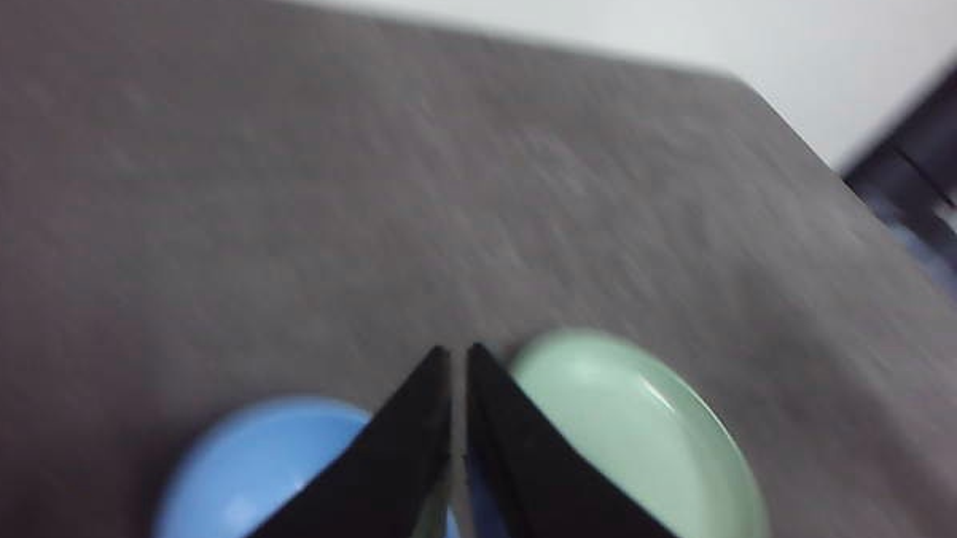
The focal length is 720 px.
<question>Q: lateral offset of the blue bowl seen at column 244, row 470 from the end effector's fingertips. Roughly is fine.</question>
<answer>Looks like 109 millimetres to the left.</answer>
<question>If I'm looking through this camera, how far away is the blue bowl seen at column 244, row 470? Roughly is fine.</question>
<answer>364 millimetres, roughly.</answer>
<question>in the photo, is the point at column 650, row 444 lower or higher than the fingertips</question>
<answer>In the photo, the point at column 650, row 444 appears lower than the fingertips.</answer>
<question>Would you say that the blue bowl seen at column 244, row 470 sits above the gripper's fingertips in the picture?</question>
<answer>No.</answer>
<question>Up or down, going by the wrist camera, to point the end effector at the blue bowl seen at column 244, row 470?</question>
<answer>It's down.</answer>
